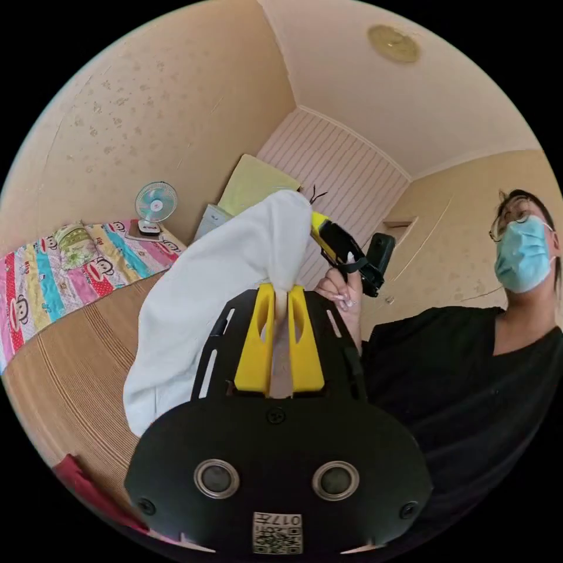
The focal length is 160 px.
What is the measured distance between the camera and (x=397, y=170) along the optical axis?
2.180 m

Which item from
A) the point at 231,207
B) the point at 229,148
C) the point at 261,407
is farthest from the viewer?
the point at 231,207

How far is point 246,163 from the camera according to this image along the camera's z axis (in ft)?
7.218

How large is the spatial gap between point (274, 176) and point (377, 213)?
1914 millimetres

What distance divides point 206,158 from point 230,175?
0.769m

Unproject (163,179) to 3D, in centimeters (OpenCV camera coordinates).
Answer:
(-131.4, -116.6, 125.0)

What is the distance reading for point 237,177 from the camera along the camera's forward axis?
2295mm

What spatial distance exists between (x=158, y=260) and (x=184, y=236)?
140.7cm

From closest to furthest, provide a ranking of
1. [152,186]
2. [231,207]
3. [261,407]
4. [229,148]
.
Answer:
1. [261,407]
2. [152,186]
3. [229,148]
4. [231,207]

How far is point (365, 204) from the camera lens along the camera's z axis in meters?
2.525

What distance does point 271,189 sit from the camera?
2.308 m

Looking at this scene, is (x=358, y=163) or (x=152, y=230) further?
(x=358, y=163)

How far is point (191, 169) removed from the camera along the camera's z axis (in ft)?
4.963

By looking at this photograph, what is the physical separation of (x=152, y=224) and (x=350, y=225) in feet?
9.628

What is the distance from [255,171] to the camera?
2.237 m

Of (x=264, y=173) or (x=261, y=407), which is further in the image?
(x=264, y=173)

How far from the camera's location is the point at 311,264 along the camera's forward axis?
288.5 cm

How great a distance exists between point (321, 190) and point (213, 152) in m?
1.819

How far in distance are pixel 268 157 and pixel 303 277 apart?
90.70 inches

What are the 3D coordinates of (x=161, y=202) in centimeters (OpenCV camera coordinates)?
(-112.9, -77.9, 113.1)

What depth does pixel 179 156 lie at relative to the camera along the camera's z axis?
1.219 metres

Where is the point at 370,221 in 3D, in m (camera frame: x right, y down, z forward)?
(1.553, -1.182, 2.613)

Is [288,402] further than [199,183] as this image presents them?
No
